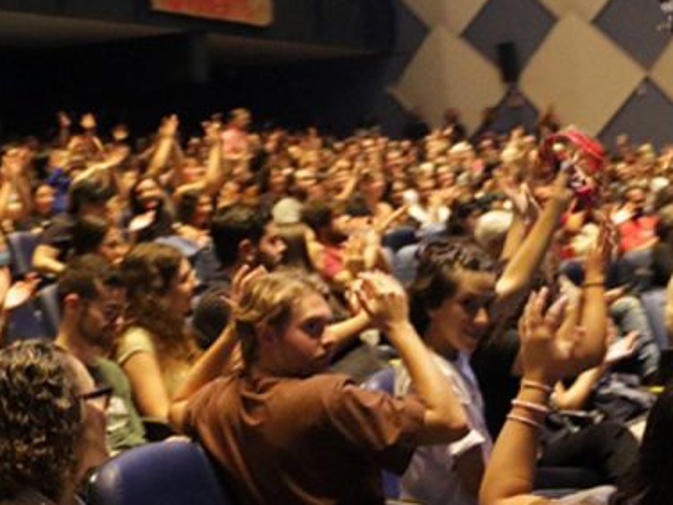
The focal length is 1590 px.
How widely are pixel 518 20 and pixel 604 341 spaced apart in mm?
14025

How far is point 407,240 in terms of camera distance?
25.8ft

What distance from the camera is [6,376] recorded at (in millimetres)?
2335

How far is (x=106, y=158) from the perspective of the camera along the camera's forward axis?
922cm

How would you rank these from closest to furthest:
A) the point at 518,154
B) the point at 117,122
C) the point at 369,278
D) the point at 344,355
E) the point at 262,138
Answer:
the point at 369,278
the point at 344,355
the point at 518,154
the point at 262,138
the point at 117,122

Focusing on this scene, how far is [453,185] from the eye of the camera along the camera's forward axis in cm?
1023

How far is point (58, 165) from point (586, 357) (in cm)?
750

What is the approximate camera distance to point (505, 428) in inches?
77.2

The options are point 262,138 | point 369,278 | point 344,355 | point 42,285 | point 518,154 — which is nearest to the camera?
point 369,278

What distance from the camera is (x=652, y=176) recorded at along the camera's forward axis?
10.8 metres

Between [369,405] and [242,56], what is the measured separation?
1530cm

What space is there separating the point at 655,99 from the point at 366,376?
12345 millimetres

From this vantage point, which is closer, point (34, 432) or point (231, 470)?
point (34, 432)

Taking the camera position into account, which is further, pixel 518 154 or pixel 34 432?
pixel 518 154

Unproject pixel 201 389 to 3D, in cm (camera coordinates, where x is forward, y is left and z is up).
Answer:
(335, 28, -29)

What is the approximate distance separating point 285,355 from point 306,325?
0.25ft

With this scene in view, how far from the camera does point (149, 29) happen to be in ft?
51.7

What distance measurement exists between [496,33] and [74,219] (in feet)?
37.3

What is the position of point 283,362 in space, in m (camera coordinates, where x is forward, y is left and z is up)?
(3.12, 0.10, -0.22)

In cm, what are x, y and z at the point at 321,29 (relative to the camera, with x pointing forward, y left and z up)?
(1680, 16, 235)

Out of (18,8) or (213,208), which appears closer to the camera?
(213,208)

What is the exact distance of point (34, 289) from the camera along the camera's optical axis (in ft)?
16.7

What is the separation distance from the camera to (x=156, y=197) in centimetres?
741
